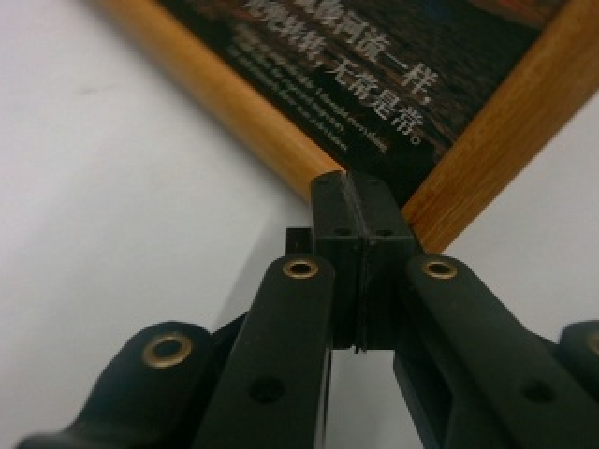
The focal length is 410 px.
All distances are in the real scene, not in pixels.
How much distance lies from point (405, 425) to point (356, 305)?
3.8 centimetres

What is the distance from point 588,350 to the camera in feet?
0.182

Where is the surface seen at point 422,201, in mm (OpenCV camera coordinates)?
(31, -6, 100)

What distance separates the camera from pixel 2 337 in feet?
0.320

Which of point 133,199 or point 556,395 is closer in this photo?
point 556,395

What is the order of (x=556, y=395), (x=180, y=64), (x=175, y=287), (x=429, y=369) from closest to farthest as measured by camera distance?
(x=556, y=395), (x=429, y=369), (x=175, y=287), (x=180, y=64)

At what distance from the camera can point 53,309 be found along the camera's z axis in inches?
4.02

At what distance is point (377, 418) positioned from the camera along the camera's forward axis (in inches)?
3.82

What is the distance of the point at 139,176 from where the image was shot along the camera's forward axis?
0.410 feet

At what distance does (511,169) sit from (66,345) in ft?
0.365

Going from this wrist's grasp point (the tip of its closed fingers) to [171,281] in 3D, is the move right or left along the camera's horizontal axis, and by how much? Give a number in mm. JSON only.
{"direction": "left", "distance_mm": 44}

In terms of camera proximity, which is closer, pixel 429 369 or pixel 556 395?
pixel 556 395

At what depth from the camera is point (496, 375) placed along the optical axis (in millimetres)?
50

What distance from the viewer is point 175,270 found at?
0.365 feet

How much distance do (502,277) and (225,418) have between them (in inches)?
4.08

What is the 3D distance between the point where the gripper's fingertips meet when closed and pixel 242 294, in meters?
0.034

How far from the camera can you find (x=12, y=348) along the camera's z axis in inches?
3.80

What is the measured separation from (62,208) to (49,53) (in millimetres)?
68

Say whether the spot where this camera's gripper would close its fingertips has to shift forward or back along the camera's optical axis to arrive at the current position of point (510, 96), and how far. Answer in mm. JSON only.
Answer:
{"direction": "back", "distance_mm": 23}

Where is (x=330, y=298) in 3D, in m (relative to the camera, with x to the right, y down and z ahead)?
(0.005, 0.012, 0.066)

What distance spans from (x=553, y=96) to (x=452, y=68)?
0.024 meters

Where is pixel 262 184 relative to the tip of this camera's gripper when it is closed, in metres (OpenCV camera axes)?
(-0.021, -0.008, 0.022)

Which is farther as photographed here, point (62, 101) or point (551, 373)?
point (62, 101)

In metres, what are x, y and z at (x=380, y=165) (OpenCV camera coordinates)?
(0.021, -0.015, 0.106)

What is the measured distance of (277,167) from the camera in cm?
12.4

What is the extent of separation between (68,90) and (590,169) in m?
0.193

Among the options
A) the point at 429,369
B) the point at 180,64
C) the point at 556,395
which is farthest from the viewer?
the point at 180,64
